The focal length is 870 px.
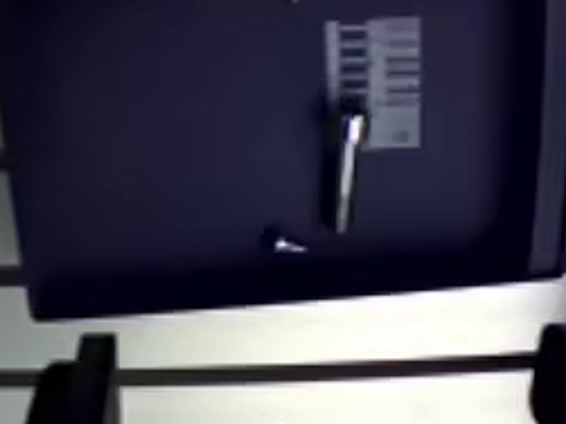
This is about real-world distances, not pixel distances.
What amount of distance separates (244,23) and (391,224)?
99 mm

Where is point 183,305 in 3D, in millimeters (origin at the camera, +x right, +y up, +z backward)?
(-37, -35, -318)

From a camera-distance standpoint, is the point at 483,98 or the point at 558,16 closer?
the point at 558,16

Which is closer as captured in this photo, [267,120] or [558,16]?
[558,16]

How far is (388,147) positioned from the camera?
33.0 cm

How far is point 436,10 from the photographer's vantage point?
1.027 ft

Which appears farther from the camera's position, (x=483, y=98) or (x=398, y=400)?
(x=398, y=400)

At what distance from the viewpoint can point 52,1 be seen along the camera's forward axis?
29.3 centimetres

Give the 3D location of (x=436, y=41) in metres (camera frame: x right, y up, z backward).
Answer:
(0.058, 0.064, -0.317)

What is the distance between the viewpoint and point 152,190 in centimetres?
32.5

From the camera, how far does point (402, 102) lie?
32.4 cm

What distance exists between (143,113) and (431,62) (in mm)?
109

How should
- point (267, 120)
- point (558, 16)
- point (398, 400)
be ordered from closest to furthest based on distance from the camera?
point (558, 16) < point (267, 120) < point (398, 400)

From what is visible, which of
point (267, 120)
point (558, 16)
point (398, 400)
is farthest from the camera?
point (398, 400)

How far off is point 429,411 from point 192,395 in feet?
0.360

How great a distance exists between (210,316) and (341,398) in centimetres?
7.3

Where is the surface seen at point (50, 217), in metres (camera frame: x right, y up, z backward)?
(-0.087, -0.002, -0.317)

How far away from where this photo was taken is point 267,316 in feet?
1.180

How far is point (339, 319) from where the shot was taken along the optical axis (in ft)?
1.196

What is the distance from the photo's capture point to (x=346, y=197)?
326mm

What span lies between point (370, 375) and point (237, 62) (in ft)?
0.507

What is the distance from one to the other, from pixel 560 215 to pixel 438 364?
98 mm

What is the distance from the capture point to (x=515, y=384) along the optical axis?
0.391 metres
